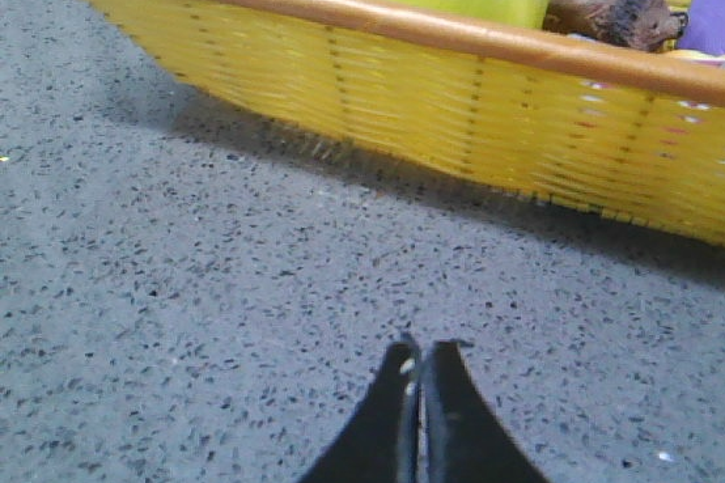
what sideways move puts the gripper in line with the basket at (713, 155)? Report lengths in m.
0.08 m right.

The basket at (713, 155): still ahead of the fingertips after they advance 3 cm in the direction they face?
Yes.

